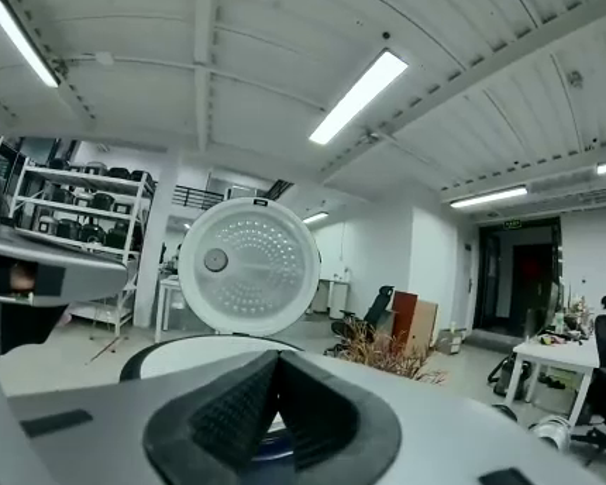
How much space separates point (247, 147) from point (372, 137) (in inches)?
73.98

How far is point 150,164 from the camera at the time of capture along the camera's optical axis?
4.91 m

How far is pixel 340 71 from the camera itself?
1.58m

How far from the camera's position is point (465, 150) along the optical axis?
7.405 feet

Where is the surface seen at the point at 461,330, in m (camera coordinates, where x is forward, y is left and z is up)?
(3.539, -3.173, -1.710)

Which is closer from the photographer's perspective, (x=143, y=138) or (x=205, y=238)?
(x=205, y=238)

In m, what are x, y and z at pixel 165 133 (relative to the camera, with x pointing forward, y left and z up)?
(2.593, 2.016, 1.656)

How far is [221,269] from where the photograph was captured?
1.229ft

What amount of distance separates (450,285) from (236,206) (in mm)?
4250

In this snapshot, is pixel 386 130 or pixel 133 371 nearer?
pixel 133 371

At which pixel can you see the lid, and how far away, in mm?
(248,267), 391 mm

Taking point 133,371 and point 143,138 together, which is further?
point 143,138

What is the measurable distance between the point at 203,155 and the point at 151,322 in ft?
8.43

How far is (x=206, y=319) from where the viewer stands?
34.0 centimetres

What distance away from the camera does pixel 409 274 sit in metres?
3.04

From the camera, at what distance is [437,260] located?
3.34 metres

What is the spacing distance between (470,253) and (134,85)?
240.89 inches

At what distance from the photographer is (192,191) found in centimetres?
726.9
